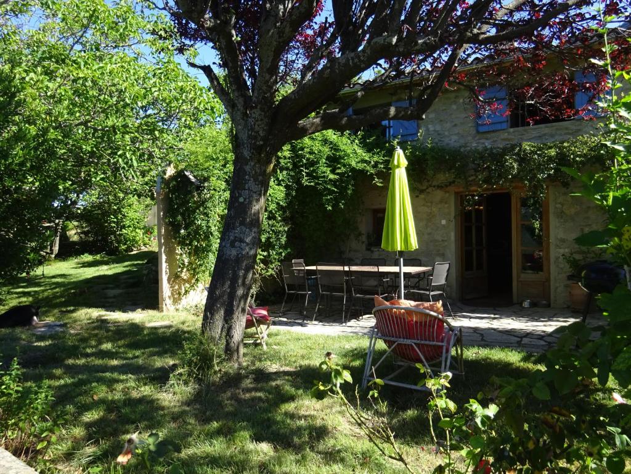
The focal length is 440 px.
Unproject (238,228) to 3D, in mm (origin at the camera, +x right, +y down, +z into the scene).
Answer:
(-748, -87, 4301)

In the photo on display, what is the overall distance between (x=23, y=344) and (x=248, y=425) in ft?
12.7

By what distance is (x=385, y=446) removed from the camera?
111 inches

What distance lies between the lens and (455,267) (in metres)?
9.40

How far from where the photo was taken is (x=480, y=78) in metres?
5.71

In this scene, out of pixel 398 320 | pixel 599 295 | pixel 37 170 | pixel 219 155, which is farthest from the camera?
pixel 219 155

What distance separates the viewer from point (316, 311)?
775 centimetres

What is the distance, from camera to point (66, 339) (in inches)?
227

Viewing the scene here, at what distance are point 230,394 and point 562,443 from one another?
10.1 ft

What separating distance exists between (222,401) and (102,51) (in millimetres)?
9169

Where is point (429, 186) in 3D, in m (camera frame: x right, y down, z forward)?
(2.45, -1.09, 9.48)

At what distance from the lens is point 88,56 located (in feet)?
28.8

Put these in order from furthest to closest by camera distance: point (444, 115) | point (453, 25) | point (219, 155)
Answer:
point (444, 115), point (219, 155), point (453, 25)

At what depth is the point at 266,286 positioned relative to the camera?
9555 mm

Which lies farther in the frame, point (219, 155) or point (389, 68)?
point (219, 155)

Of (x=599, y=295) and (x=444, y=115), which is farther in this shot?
(x=444, y=115)

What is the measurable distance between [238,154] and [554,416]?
12.3 ft

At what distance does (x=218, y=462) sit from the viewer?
2.64m

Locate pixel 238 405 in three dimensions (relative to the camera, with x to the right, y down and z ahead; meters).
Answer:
(-0.62, 1.36, 3.55)

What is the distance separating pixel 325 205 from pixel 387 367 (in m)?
5.39

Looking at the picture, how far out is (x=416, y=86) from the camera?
9.05 metres

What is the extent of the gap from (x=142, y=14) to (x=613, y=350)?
39.9 feet

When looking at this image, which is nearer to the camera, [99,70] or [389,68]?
[389,68]
